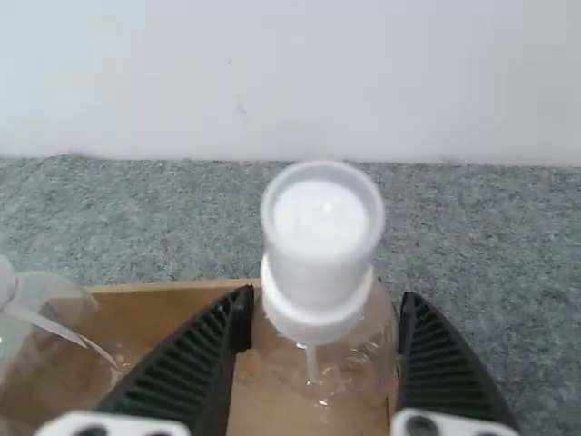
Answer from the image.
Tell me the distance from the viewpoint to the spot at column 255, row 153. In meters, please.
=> Around 0.365m.
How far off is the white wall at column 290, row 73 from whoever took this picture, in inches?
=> The white wall at column 290, row 73 sits about 11.8in away.
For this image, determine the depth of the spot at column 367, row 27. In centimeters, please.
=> Somewhere near 26.5cm.
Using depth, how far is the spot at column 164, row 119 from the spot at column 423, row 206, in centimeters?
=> The distance is about 22.8cm.
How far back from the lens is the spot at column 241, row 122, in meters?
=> That's 0.344m.
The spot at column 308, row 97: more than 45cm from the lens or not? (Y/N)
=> N.
